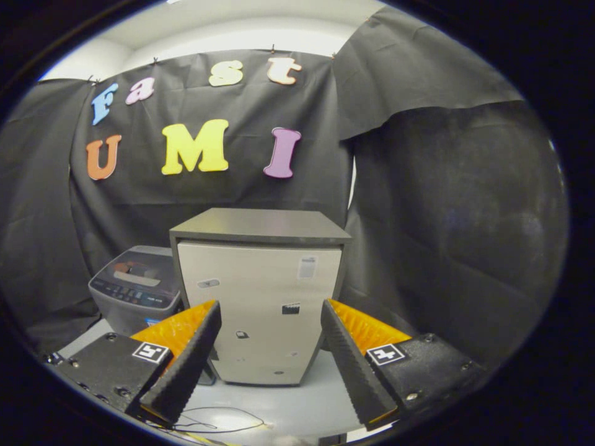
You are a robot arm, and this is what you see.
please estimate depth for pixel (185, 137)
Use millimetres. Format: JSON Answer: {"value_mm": 805}
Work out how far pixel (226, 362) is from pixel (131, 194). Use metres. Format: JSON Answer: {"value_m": 1.066}
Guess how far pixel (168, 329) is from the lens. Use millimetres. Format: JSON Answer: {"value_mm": 83}
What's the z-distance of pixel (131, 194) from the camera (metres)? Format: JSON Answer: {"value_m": 0.814}
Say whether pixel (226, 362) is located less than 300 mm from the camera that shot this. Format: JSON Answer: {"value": false}
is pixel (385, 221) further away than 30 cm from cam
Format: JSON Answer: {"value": true}
